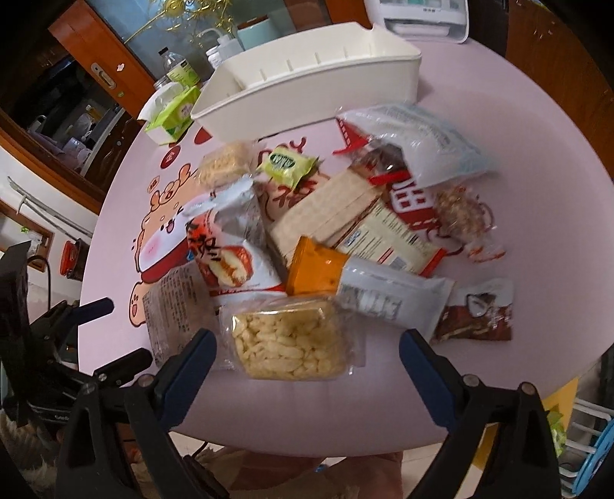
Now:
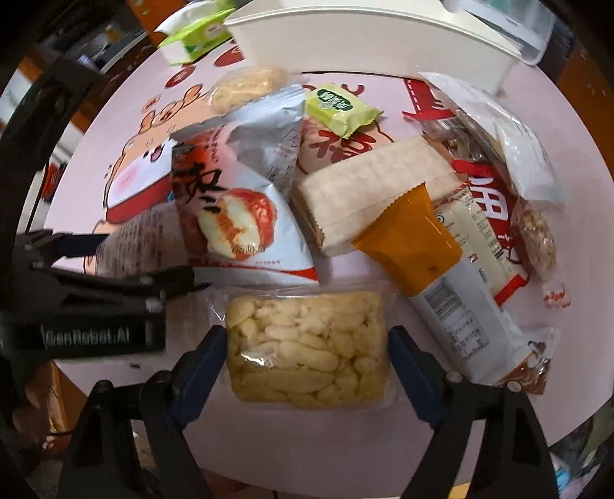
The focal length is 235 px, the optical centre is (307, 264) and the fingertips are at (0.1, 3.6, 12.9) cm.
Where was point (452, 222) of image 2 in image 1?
[367, 231]
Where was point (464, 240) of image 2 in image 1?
[379, 241]
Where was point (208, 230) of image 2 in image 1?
[217, 271]
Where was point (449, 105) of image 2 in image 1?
[364, 133]
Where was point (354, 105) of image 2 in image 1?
[295, 161]
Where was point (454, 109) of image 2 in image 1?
[368, 135]
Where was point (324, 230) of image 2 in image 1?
[286, 256]
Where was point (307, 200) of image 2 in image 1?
[274, 239]
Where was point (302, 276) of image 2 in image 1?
[275, 290]
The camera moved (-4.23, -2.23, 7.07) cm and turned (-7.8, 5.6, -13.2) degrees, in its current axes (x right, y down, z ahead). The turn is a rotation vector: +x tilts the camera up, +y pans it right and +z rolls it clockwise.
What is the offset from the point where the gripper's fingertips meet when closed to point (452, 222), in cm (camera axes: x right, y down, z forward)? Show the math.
In image 1: (367, 231)
Lens distortion: too large to triangulate
Estimated depth ≈ 11.8 cm
Right of the camera ≈ 8.5 cm
Down from the camera ≈ -2.4 cm
Offset = (right, down, depth) - fingertips = (8.5, -2.4, 11.8) - (0.1, 3.6, 12.9) = (8.4, -6.0, -1.1) cm
Between the fingers? no
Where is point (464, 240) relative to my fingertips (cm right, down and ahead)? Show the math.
In image 1: (379, 241)
Lens distortion: too large to triangulate
Estimated depth ≈ 11.4 cm
Right of the camera ≈ 9.1 cm
Down from the camera ≈ -1.4 cm
Offset = (right, down, depth) - fingertips = (9.1, -1.4, 11.4) - (0.1, 3.6, 12.9) = (9.0, -5.0, -1.5) cm
Between the fingers? no
